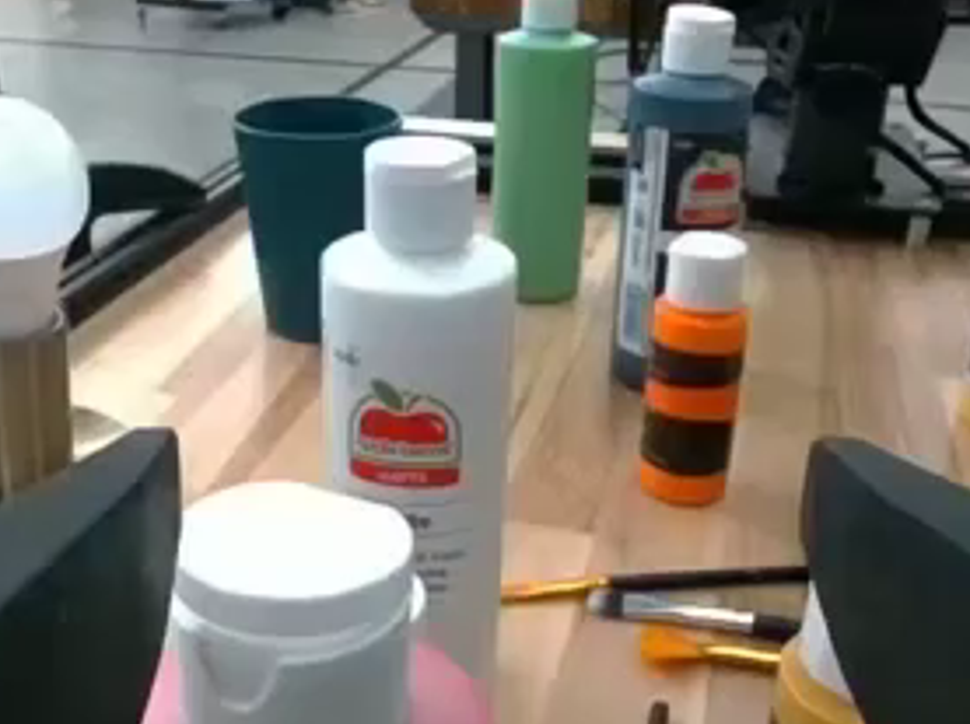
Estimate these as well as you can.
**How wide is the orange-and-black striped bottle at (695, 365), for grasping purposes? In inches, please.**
1.1 in.

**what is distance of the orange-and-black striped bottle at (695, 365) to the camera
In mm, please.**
364 mm.

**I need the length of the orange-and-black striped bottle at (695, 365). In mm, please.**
90 mm.

